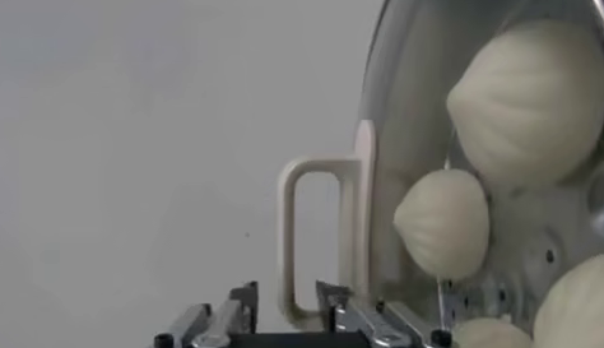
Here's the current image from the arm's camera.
depth offset the spot at pixel (71, 55) relative to the spot at pixel (535, 195) (cm) = 27.8
the spot at pixel (31, 222) distance to camera (cm) = 52.3
the spot at pixel (268, 28) distance from lens (cm) = 52.9
sensor-to-spot at pixel (403, 209) distance (cm) = 30.3
the spot at pixel (33, 344) distance from lens (cm) = 53.6
depth of the spot at pixel (193, 31) (cm) = 52.1
